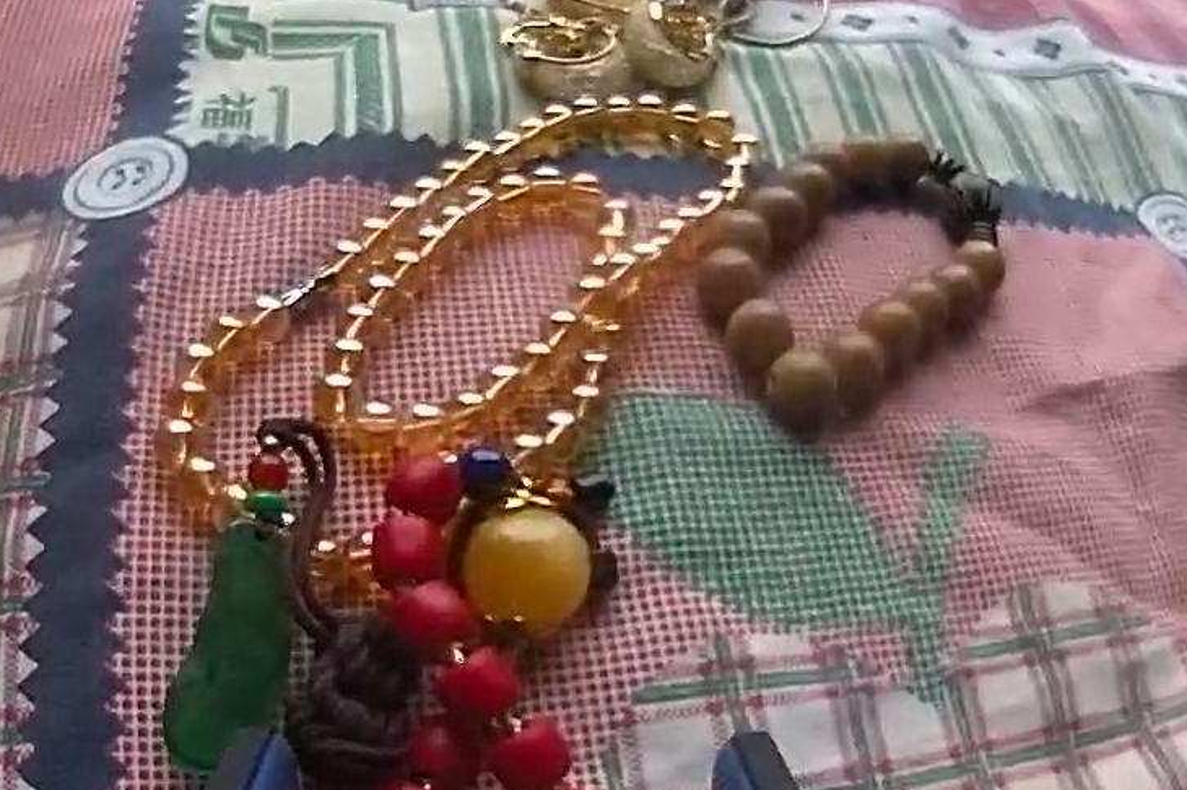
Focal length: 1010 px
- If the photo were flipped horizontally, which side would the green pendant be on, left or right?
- right
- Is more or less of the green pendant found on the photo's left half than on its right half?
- more
